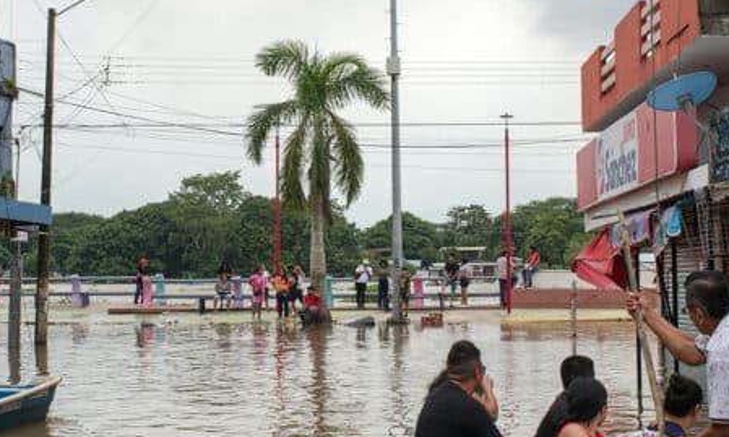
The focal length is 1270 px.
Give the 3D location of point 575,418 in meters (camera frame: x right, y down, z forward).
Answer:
(1.26, 1.19, 7.57)

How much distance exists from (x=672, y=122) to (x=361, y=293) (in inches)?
1043

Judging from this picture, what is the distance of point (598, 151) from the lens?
2843cm

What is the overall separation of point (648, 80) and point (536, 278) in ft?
107

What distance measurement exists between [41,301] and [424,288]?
25.7m

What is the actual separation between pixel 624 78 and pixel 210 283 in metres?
40.9

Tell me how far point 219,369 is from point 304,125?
1793 cm

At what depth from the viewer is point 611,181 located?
2665 centimetres

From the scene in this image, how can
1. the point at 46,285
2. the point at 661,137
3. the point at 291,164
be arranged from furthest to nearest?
the point at 291,164 → the point at 46,285 → the point at 661,137

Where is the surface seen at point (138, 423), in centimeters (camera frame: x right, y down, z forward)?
(-293, 266, 1635)

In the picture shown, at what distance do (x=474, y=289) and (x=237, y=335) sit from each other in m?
28.8

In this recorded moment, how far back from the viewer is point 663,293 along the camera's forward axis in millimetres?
18817

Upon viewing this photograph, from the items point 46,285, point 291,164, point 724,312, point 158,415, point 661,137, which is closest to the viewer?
point 724,312

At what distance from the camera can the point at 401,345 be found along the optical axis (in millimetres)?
30574

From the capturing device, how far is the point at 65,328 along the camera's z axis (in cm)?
3898

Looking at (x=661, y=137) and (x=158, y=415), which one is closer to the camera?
(x=158, y=415)

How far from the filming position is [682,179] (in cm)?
2265

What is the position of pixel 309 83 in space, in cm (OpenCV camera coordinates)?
(-180, -438, 4123)

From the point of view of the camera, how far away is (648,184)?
899 inches

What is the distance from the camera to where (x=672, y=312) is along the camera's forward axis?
57.5 feet

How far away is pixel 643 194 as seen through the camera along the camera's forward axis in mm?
24788

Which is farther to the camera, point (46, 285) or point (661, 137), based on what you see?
point (46, 285)

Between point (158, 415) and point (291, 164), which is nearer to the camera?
point (158, 415)
